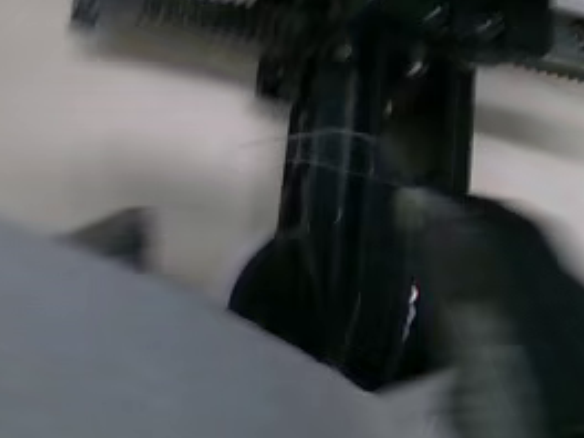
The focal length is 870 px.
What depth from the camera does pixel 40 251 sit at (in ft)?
0.27

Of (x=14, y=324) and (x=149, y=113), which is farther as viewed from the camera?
(x=149, y=113)

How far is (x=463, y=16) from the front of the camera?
0.13m

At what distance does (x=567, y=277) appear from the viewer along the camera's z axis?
8.4 centimetres

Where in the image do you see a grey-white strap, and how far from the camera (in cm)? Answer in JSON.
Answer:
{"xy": [3, 370], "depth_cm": 7.2}

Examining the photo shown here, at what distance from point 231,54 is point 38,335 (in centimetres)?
12.1

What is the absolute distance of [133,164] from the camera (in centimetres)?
17.6

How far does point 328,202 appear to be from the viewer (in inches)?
5.18

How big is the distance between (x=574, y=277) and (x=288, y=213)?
0.202 ft

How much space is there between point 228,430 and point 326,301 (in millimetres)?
52

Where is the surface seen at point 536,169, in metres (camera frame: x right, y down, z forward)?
(0.058, -0.012, 0.215)

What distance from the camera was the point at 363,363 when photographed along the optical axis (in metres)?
0.12

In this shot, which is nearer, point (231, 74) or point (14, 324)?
point (14, 324)

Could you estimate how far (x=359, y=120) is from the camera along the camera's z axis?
136 millimetres

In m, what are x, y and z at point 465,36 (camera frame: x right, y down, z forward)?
(0.025, -0.027, 0.128)

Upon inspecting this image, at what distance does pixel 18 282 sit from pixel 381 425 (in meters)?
0.04

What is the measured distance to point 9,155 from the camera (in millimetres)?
165

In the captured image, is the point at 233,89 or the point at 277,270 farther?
the point at 233,89
